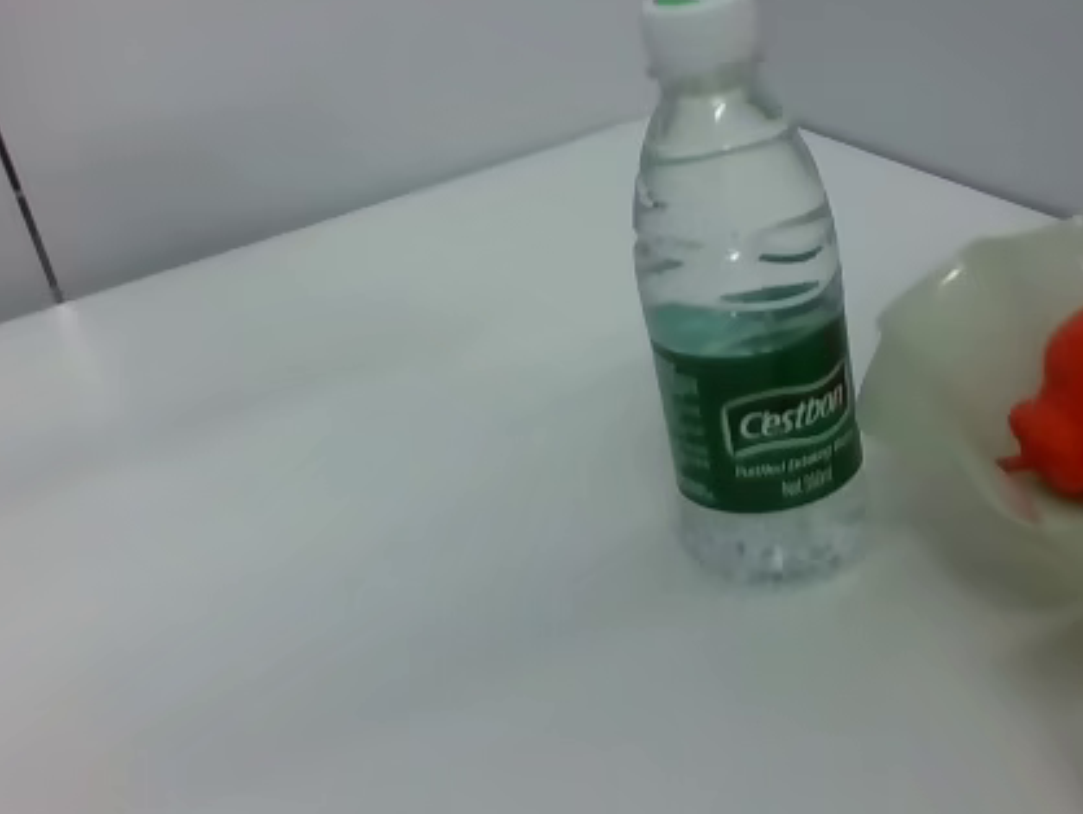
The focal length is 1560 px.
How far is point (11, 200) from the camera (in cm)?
83.1
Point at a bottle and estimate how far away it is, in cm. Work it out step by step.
Pixel: (734, 224)
Edge pixels: (640, 297), (837, 269)
Size in pixels = √((837 − 640)² + (297 − 269)²) = 199 px
Actual size ≈ 5.9 cm
Depth = focal length × actual size / size in pixels = 1560 × 5.9 / 199 = 46.3 cm
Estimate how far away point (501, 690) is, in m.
0.458
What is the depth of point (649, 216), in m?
0.458
